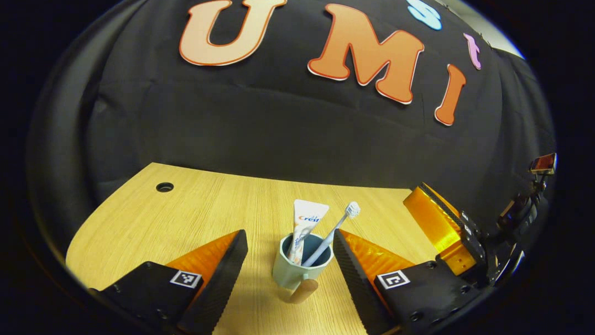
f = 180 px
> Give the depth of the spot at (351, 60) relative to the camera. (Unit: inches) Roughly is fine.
The depth is 17 inches.
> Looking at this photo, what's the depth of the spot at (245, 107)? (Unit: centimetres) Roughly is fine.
Its depth is about 49 centimetres.
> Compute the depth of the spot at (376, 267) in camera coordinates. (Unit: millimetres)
86 millimetres from the camera.
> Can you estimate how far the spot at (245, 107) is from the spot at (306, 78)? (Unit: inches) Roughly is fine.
Close to 8 inches.
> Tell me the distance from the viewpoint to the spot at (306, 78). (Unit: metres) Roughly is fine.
Somewhere near 0.46 metres.
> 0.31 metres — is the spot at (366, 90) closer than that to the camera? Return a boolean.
False
